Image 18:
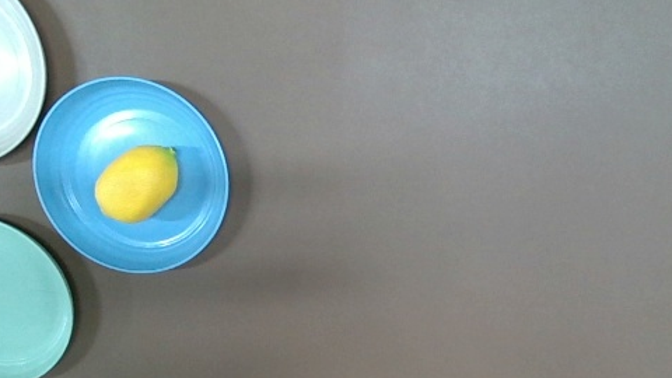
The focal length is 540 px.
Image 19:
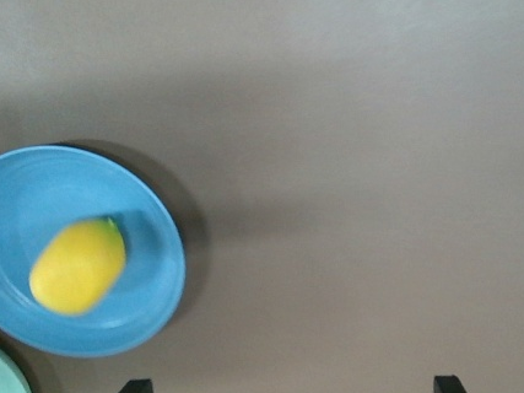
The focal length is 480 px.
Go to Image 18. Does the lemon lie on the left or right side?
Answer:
Left
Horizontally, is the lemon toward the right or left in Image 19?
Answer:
Left
